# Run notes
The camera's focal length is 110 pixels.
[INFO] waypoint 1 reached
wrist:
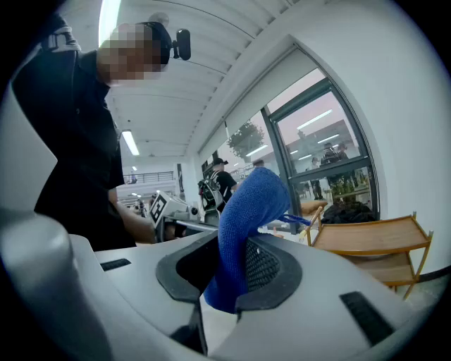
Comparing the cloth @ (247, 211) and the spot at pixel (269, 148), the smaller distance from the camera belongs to the cloth @ (247, 211).
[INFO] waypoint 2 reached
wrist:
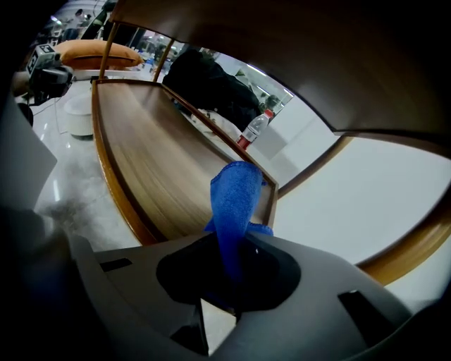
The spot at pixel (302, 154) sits 31 cm from the camera.
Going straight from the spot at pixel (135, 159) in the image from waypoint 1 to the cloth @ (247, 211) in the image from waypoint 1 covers 434 cm.
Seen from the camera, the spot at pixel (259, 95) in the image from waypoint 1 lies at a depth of 128 cm.
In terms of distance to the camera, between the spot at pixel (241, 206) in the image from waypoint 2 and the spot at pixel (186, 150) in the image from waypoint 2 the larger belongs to the spot at pixel (186, 150) in the image from waypoint 2.
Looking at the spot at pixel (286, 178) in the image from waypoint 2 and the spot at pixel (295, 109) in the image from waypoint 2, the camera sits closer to the spot at pixel (295, 109) in the image from waypoint 2.
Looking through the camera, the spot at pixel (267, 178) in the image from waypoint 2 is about 29 cm away.
